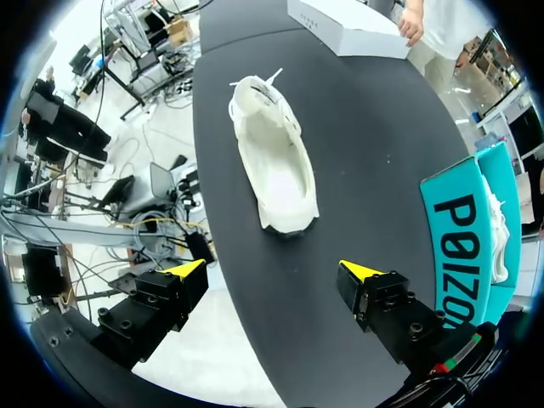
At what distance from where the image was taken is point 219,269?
3.045 ft

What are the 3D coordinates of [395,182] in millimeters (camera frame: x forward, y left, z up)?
(282, -231, 35)

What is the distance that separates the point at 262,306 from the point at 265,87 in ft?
1.039

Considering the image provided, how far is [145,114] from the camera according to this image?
1.349 m

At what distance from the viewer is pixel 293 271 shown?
0.275 m

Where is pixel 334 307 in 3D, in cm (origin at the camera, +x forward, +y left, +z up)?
(25.7, -10.5, -18.3)

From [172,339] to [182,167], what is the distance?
1363 millimetres

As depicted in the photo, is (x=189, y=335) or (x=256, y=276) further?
(x=189, y=335)

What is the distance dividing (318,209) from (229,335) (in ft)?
3.802

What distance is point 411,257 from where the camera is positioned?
0.255m

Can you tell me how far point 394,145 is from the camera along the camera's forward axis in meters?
0.294

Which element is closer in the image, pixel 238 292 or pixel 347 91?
pixel 238 292

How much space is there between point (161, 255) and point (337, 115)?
101.3 cm

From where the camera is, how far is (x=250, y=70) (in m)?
0.360

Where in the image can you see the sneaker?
(276,166)

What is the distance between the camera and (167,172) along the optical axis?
101.1 centimetres

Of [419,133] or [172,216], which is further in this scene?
[172,216]

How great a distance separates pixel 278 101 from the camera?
17.0 cm
